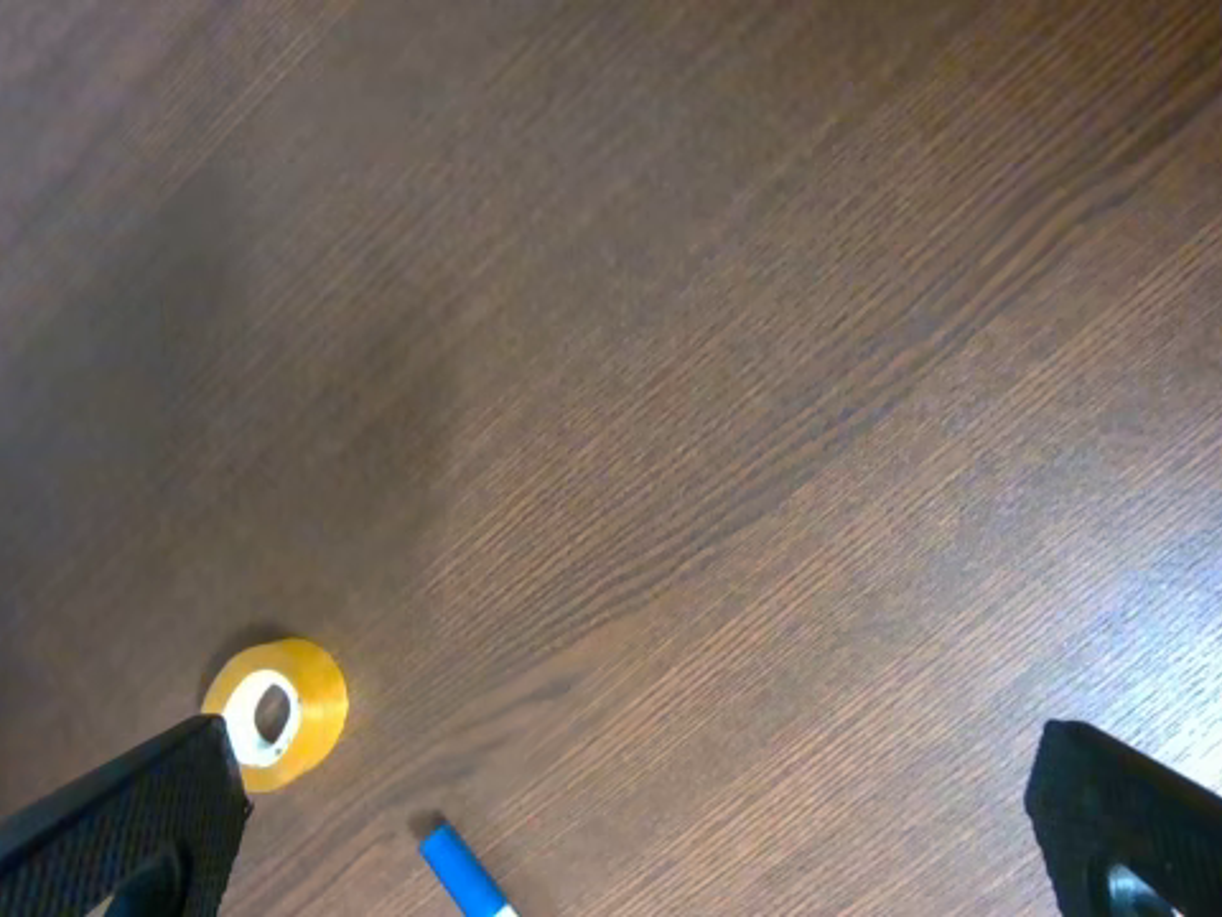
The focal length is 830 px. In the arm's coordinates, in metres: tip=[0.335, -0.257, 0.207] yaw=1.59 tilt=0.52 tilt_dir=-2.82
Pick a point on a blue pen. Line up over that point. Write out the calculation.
Blue pen: at (449, 854)
Going straight down, the gripper lands at: (742, 591)
Offset right in the picture ~ -0.110 m
Offset up in the picture ~ -0.101 m
Picture right, in the arm's axes = (cos(yaw), sin(yaw)) = (cos(1.59), sin(1.59)) = (-0.019, 1.000)
Picture up, in the arm's axes = (-sin(yaw), cos(yaw)) = (-1.000, -0.019)
Move = offset right * picture right + offset up * picture up = -0.110 * (-0.019, 1.000) + (-0.101) * (-1.000, -0.019) = (0.103, -0.108) m
Target = tip + move = (0.335, -0.257) + (0.103, -0.108) = (0.438, -0.365) m
Distance to move = sqrt(0.103**2 + (-0.108)**2) = 0.149 m
Already lined up (within 0.02 m)? 0.149 >= 0.02, so no
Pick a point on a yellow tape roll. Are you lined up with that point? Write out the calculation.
Yellow tape roll: at (288, 663)
Going straight down, the gripper lands at: (742, 591)
Offset right in the picture ~ -0.176 m
Offset up in the picture ~ -0.031 m
Picture right, in the arm's axes = (cos(yaw), sin(yaw)) = (cos(1.59), sin(1.59)) = (-0.019, 1.000)
Picture up, in the arm's axes = (-sin(yaw), cos(yaw)) = (-1.000, -0.019)
Move = offset right * picture right + offset up * picture up = -0.176 * (-0.019, 1.000) + (-0.031) * (-1.000, -0.019) = (0.034, -0.175) m
Target = tip + move = (0.335, -0.257) + (0.034, -0.175) = (0.369, -0.432) m
Distance to move = sqrt(0.034**2 + (-0.175)**2) = 0.178 m
Lined up (within 0.02 m)? 0.178 >= 0.02, so no
